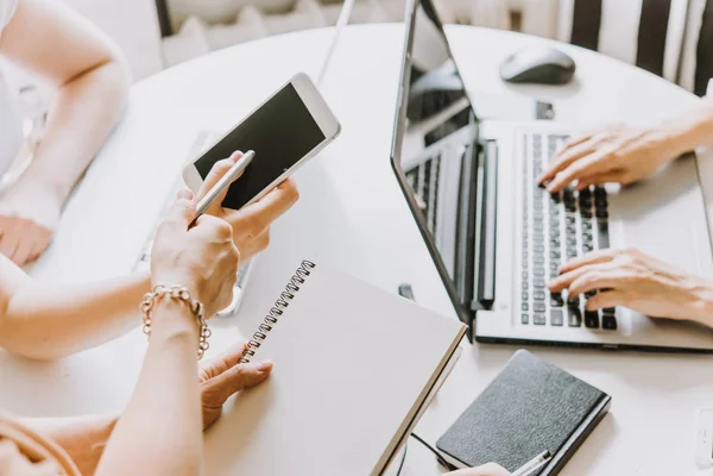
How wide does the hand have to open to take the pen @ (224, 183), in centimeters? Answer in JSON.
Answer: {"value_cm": 0.9}
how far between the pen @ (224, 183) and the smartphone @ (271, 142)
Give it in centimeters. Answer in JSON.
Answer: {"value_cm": 7.7}
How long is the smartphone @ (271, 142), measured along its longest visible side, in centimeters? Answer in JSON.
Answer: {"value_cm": 13.6}
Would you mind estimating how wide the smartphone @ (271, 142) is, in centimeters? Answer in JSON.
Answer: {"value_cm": 6.2}
